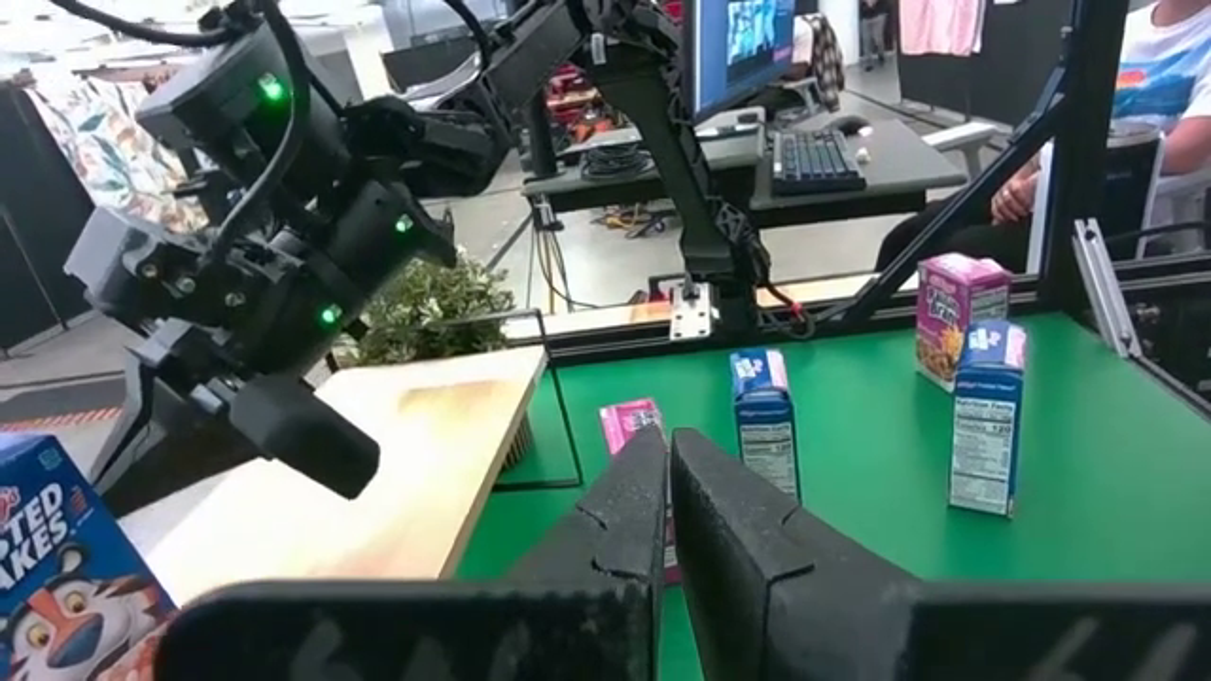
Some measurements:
Operator: If I'm looking through this camera, how far away is the pink Raisin Bran box at pixel (965, 282)? Reply in plain English.
Robot: The pink Raisin Bran box at pixel (965, 282) is at a depth of 0.529 m.
Operator: Give the true size of the blue box at pixel (990, 375) along its longest axis. Reply in plain English.
Robot: Along its longest axis, the blue box at pixel (990, 375) measures 0.137 m.
Operator: Tell me the distance from the viewpoint to the blue box at pixel (990, 375). Reply in plain English.
Robot: The z-distance from the camera to the blue box at pixel (990, 375) is 0.403 m.
